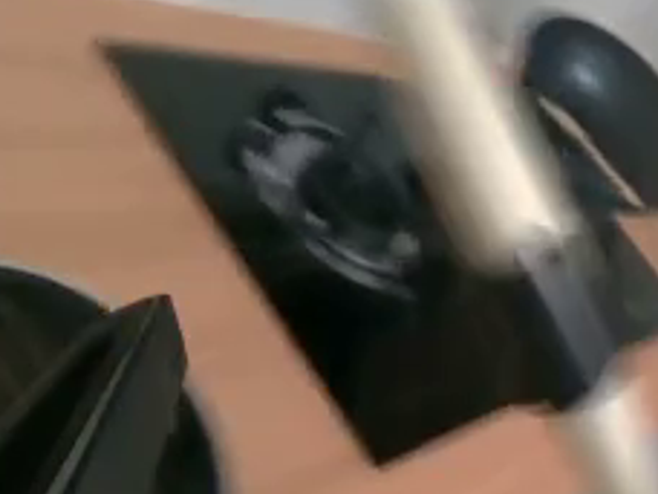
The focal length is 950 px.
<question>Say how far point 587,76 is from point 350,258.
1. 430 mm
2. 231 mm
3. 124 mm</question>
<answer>1</answer>
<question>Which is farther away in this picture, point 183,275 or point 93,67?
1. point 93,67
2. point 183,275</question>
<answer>1</answer>
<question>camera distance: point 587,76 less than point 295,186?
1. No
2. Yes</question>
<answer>1</answer>
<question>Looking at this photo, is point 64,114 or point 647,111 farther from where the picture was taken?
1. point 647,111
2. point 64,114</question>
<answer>1</answer>
